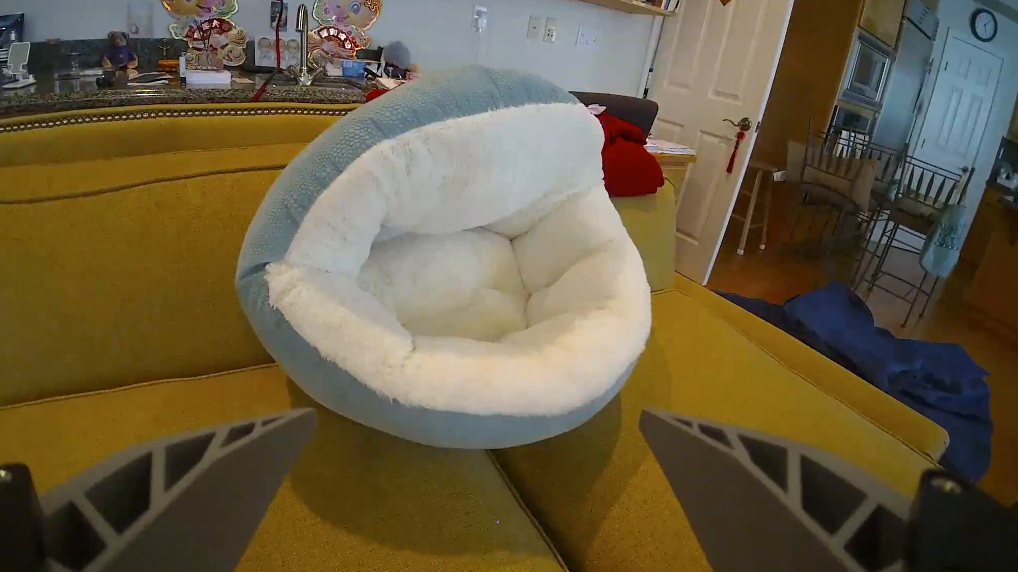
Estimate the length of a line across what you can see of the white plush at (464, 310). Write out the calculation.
Physical size ≈ 24.4 cm
Edge pixels: (409, 131), (496, 413)
Size in the image = sqrt((496 - 409)^2 + (413 - 131)^2) = 295 px
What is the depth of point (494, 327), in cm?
59.9
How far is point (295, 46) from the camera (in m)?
1.826
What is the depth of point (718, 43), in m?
2.441
